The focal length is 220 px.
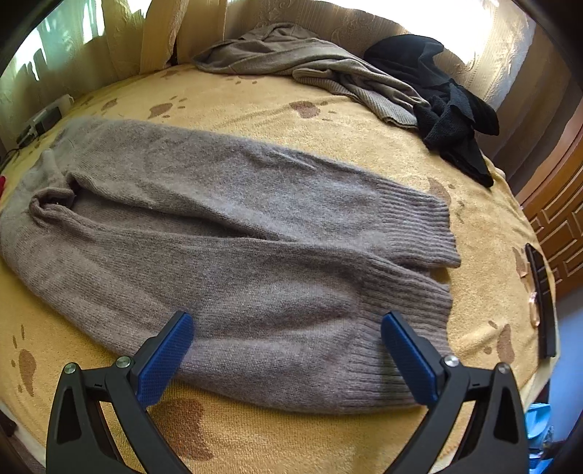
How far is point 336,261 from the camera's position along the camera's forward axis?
0.122 metres

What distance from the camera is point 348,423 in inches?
3.66

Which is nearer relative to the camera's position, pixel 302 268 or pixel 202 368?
pixel 202 368

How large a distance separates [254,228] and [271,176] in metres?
0.051

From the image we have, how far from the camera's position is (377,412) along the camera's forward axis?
0.093m

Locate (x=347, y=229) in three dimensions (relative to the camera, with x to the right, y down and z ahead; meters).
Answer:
(0.038, -0.012, 0.138)

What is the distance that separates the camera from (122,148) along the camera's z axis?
15.4 cm

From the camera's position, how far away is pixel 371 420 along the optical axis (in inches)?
3.70

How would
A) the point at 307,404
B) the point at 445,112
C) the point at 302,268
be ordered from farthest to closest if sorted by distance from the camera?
the point at 445,112, the point at 302,268, the point at 307,404

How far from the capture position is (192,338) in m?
0.101

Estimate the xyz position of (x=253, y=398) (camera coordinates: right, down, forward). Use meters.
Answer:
(-0.016, 0.073, 0.092)

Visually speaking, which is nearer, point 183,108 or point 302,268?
point 302,268

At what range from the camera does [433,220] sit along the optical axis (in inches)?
5.92

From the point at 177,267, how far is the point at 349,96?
1.015 feet

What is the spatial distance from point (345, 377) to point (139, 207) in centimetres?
16.9

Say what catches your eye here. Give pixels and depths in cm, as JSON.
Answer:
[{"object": "black garment", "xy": [447, 116], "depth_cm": 21.1}]

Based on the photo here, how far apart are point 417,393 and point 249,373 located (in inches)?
2.92

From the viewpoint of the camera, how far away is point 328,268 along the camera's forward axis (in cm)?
12.2
